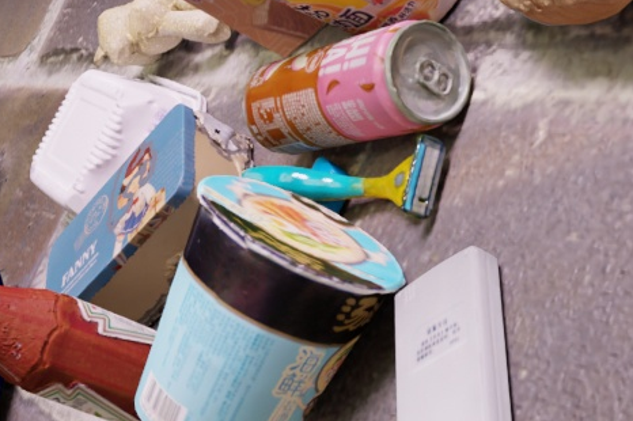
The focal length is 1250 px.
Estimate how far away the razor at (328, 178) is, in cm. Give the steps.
Edge pixels: (244, 175), (441, 139)
Real size across the line of sight ≈ 10.7 cm
Size in pixels = sqrt((441 - 244)^2 + (175 - 139)^2) = 200 px
Depth = focal length * real size / size in pixels = 1250 * 10.7 / 200 = 66.9 cm
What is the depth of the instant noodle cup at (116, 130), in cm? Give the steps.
Edge pixels: (46, 195), (179, 84)
Real size across the line of sight ≈ 13.4 cm
Size in pixels = sqrt((179 - 46)^2 + (195 - 84)^2) = 173 px
Depth = focal length * real size / size in pixels = 1250 * 13.4 / 173 = 96.8 cm
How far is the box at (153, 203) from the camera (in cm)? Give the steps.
Edge pixels: (189, 108), (82, 300)
Real size across the line of sight ≈ 14.5 cm
Size in pixels = sqrt((189 - 82)^2 + (300 - 108)^2) = 220 px
Depth = focal length * real size / size in pixels = 1250 * 14.5 / 220 = 82.4 cm
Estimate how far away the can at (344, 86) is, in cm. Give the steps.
Edge pixels: (245, 118), (468, 62)
Real size across the line of sight ≈ 12.7 cm
Size in pixels = sqrt((468 - 245)^2 + (118 - 62)^2) = 230 px
Depth = focal length * real size / size in pixels = 1250 * 12.7 / 230 = 69.0 cm
